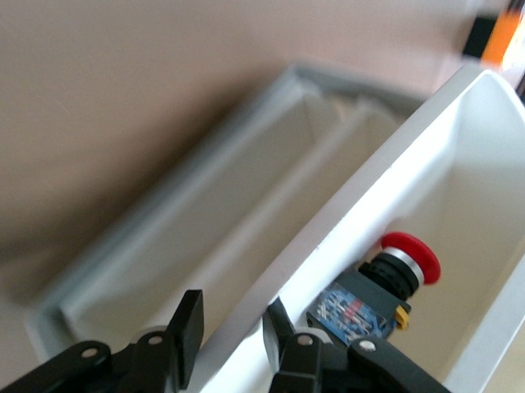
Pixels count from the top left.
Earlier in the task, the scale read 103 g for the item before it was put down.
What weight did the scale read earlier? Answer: The scale read 103 g.
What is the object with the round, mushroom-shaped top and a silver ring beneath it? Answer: A push button
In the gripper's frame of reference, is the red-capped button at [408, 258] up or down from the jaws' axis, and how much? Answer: Up by 0.013 m.
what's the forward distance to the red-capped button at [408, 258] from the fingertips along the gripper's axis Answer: 0.037 m.
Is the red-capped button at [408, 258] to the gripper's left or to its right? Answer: Right.
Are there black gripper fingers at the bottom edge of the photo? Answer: Yes, two black gripper fingers reach in from the bottom edge.
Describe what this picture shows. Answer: A black gripper reaches over a white bin holding a red push button on a dark housing, with another pale bin blurred beside it.
